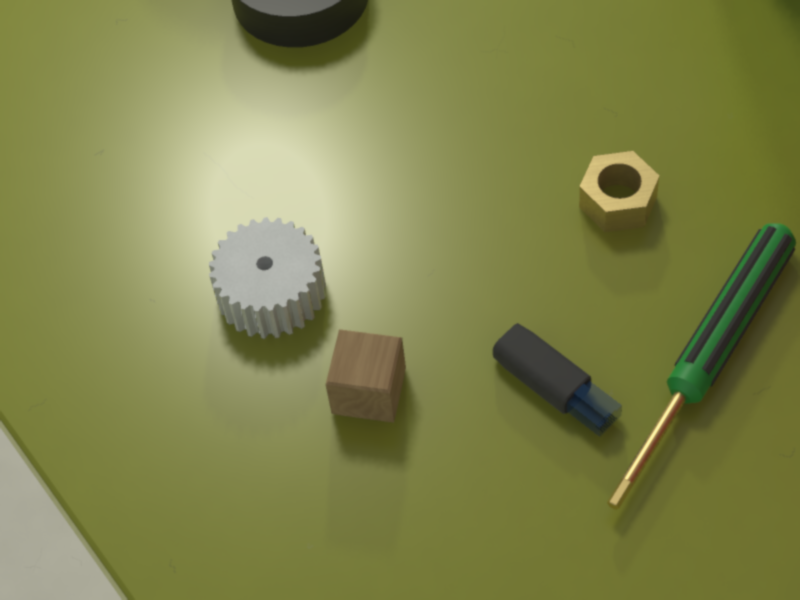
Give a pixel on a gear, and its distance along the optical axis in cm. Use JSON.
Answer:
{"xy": [267, 277], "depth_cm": 61.6}

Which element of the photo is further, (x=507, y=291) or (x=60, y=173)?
(x=60, y=173)

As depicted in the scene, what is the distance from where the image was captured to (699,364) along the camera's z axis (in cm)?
59.0

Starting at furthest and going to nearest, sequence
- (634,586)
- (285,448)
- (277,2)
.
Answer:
(277,2) > (285,448) > (634,586)

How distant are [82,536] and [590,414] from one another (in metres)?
0.179

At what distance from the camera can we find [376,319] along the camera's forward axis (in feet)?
2.052

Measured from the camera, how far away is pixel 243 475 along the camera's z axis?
1.952 feet

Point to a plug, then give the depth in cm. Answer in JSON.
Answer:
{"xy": [555, 378], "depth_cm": 59.4}

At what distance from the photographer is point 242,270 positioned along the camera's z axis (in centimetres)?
61.9

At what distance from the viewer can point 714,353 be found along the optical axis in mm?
593

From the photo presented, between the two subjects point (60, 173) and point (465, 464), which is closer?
point (465, 464)

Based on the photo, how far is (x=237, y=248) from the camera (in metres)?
0.624

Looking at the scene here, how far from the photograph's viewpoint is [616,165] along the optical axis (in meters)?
0.640

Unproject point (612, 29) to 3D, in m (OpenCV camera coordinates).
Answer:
(0.085, -0.109, 0.692)

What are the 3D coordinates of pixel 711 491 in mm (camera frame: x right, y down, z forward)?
(105, 64, 580)

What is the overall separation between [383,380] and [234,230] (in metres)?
0.102

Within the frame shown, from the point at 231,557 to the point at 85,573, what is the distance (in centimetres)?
77.7

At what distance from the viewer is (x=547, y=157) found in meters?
0.660

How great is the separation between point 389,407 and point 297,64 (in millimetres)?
170
